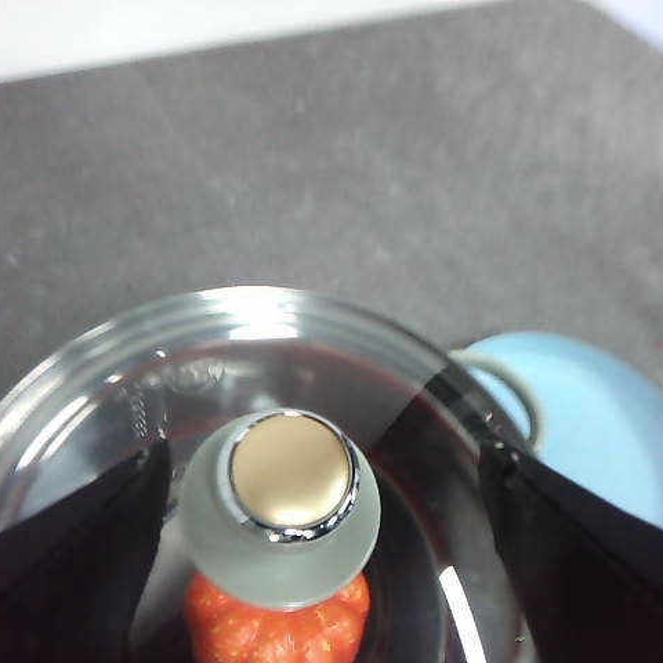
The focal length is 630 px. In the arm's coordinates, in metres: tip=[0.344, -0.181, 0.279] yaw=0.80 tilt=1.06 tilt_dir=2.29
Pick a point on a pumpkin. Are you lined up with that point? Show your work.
Pumpkin: at (231, 631)
Going straight down, the gripper lands: below the image
Error right in the image ≈ -0.018 m
Error up in the image ≈ 0.013 m
Image right, in the arm's axes = (cos(yaw), sin(yaw)) = (cos(0.80), sin(0.80)) = (0.697, 0.717)
Image up, in the arm's axes = (-sin(yaw), cos(yaw)) = (-0.717, 0.697)
Move = error right × image right + error up × image up = -0.018 × (0.697, 0.717) + 0.013 × (-0.717, 0.697) = (-0.022, -0.004) m
New position = tip + move = (0.344, -0.181) + (-0.022, -0.004) = (0.322, -0.185) m
Length of the move = √((-0.022)² + (-0.004)²) = 0.022 m
Lined up (within 0.02 m)? 0.022 ≥ 0.02, so no
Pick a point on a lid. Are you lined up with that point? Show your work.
Lid: at (185, 365)
Going straight down, the gripper lands: below the image
Error right in the image ≈ -0.052 m
Error up in the image ≈ 0.129 m
Image right, in the arm's axes = (cos(yaw), sin(yaw)) = (cos(0.80), sin(0.80)) = (0.697, 0.717)
Image up, in the arm's axes = (-sin(yaw), cos(yaw)) = (-0.717, 0.697)
Move = error right × image right + error up × image up = -0.052 × (0.697, 0.717) + 0.129 × (-0.717, 0.697) = (-0.129, 0.053) m
New position = tip + move = (0.344, -0.181) + (-0.129, 0.053) = (0.215, -0.128) m
Length of the move = √((-0.129)² + 0.053²) = 0.139 m
Lined up (within 0.02 m)? 0.139 ≥ 0.02, so no
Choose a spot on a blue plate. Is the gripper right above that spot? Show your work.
Blue plate: at (615, 435)
Going straight down, the gripper lands: below the image
Error right in the image ≈ 0.247 m
Error up in the image ≈ 0.183 m
Image right, in the arm's axes = (cos(yaw), sin(yaw)) = (cos(0.80), sin(0.80)) = (0.697, 0.717)
Image up, in the arm's axes = (-sin(yaw), cos(yaw)) = (-0.717, 0.697)
Move = error right × image right + error up × image up = 0.247 × (0.697, 0.717) + 0.183 × (-0.717, 0.697) = (0.041, 0.305) m
New position = tip + move = (0.344, -0.181) + (0.041, 0.305) = (0.385, 0.124) m
Length of the move = √(0.041² + 0.305²) = 0.308 m
Lined up (within 0.02 m)? 0.308 ≥ 0.02, so no
